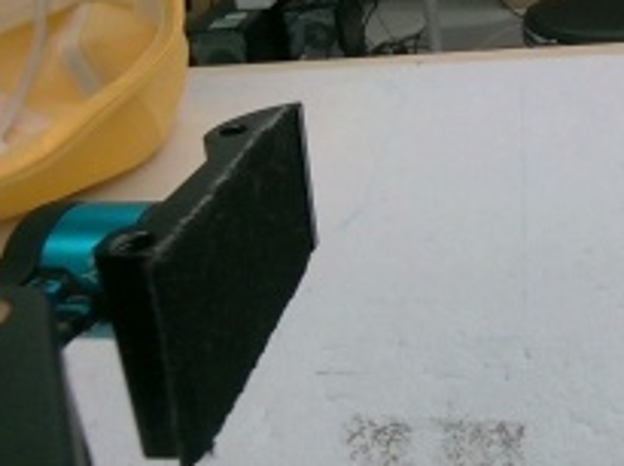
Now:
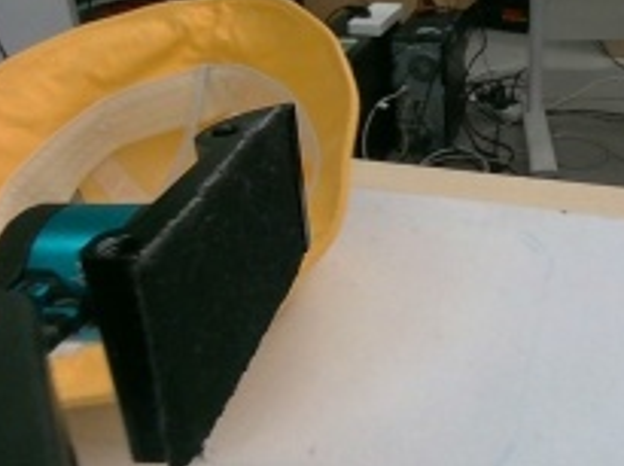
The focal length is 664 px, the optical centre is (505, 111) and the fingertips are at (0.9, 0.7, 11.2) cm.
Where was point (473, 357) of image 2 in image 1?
[329, 163]
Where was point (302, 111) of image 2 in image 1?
out of view
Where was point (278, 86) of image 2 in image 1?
out of view
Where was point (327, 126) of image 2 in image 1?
out of view
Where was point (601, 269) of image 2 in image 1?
[449, 93]
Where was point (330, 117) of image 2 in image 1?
out of view
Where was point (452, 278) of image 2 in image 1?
[311, 117]
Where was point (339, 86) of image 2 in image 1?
out of view
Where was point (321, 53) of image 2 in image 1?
out of view
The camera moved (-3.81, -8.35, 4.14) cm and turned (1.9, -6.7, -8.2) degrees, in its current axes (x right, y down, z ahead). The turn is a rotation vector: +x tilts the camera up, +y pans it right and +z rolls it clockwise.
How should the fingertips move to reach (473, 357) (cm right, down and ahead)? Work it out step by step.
In image 1: (329, 163)
Lens distortion: small
With the camera's turn undone = (329, 163) rotated by (-1.9, 6.7, 8.2) degrees = (402, 164)
Parallax in y = 164 - 357 = -193 px
Pixels from centre = 164 - 111 = 53 px
Depth = (focal length * move down - pixels from centre * move ahead) / parallax = (664 * (-8.35) - 53 * 4.14) / (-193) = (-5544.4 - 219.42) / (-193) = -5763.82 / (-193) = 29.9 cm
Right of the camera = (x - centre x) * depth / focal length = (473 - 505) * 29.9 / 664 = -1.4 cm
Down from the camera = (y - centre y) * depth / focal length = (357 - 111) * 29.9 / 664 = 11.1 cm
Offset = (right, down, depth) - fingertips = (-1.4, 11.1, 29.9) - (0.9, 0.7, 11.2) = (-2.3, 10.4, 18.7) cm
Between the fingers? no
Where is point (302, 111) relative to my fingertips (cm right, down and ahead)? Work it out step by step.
In image 1: out of view, so can't triangulate
Depth by eye ~ 33.0 cm
Right of the camera = (x - centre x) * depth / focal length = (302 - 505) * 33.0 / 664 = -10.1 cm
Down from the camera = (y - centre y) * depth / focal length = (111 - 111) * 33.0 / 664 = 0.0 cm
Offset = (right, down, depth) - fingertips = (-10.1, 0.0, 33.0) - (0.9, 0.7, 11.2) = (-11.0, -0.7, 21.8) cm
Between the fingers? no
